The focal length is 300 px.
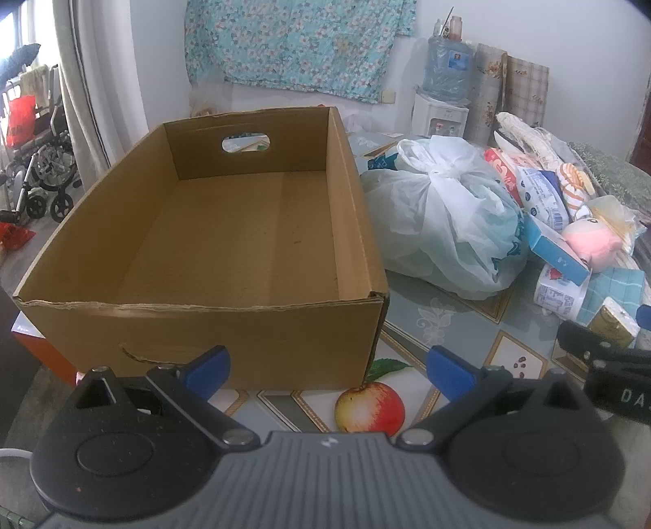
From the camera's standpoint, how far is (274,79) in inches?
59.73

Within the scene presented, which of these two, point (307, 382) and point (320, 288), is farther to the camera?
point (320, 288)

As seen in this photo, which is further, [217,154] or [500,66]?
[500,66]

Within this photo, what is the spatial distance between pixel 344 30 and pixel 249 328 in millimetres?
1829

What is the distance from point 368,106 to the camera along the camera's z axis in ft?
5.40

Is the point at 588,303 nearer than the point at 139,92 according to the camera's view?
Yes

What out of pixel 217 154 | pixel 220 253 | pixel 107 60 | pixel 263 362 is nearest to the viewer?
pixel 263 362

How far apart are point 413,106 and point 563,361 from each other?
179.1 cm

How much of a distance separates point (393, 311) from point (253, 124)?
0.35 m

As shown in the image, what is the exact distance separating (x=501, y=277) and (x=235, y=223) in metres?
0.33

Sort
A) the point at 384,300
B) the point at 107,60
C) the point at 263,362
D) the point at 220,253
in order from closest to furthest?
the point at 384,300, the point at 263,362, the point at 220,253, the point at 107,60

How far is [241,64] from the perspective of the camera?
4.702 ft

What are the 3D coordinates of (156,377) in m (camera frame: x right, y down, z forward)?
(-0.055, 0.031, 0.084)

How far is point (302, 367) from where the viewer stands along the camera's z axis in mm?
202

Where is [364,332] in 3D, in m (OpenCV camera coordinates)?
(0.022, 0.030, 0.177)

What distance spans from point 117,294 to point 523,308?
471mm

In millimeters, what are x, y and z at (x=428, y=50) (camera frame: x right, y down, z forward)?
(569, -1283, 1295)

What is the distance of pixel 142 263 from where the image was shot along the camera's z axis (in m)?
0.34

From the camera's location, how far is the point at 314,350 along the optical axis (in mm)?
188

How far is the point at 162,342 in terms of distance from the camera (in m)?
0.17

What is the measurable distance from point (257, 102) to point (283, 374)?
6.125ft

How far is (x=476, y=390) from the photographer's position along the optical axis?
8.0 cm

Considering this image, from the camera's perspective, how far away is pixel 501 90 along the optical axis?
1359 mm
